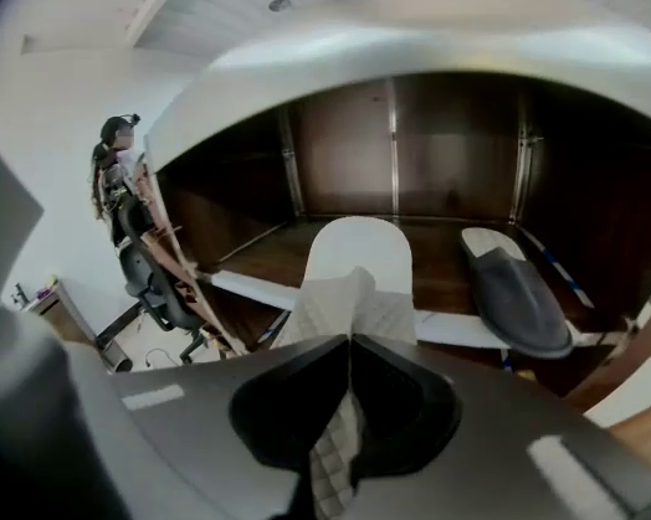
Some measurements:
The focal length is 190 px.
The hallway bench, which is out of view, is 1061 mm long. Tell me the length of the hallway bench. 1061 mm
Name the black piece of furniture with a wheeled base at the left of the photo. It is an office chair.
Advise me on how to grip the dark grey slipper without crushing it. Pinch it gently by one edge near the opening, and avoid squeezing the soft upper flat.
Give me the depth of the dark grey slipper at pixel column 519, row 292. ~139 mm
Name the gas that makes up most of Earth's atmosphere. Nitrogen makes up most of Earth's atmosphere.
What's the depth of point column 441, row 269 in this frame? ~258 mm
Is it point column 246, row 255 or point column 311, row 80 that's closer to the camera? point column 311, row 80
How far off is the spot at pixel column 265, row 255 from whoever took this picture? ~423 mm
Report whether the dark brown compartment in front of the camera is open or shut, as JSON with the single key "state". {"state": "open"}
